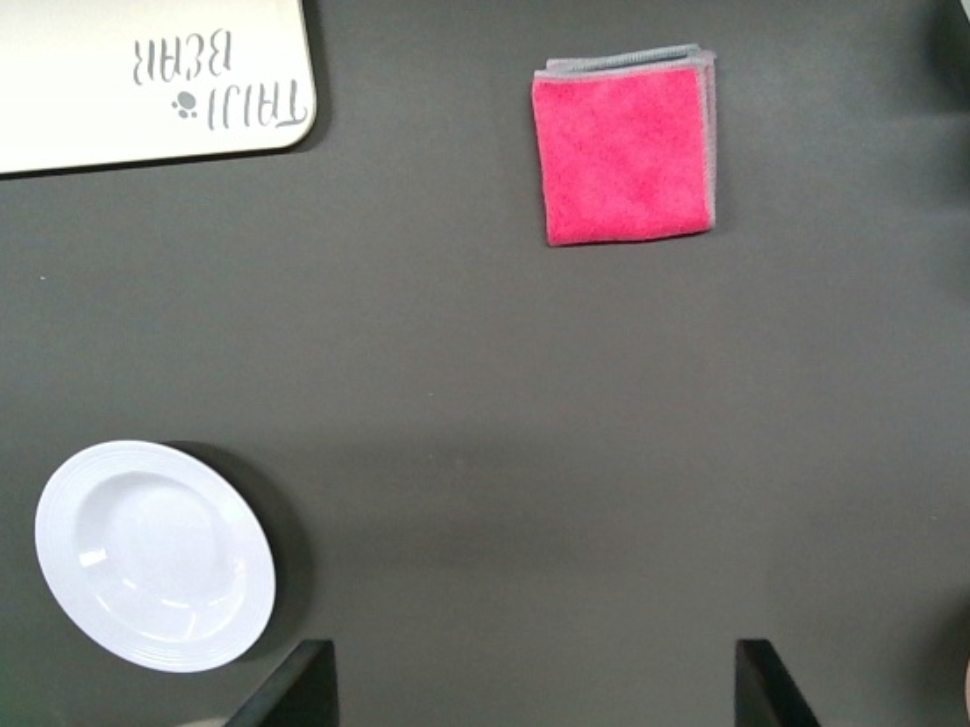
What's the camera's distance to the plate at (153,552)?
61.0 centimetres or so.

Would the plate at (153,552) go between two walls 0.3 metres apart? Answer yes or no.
yes

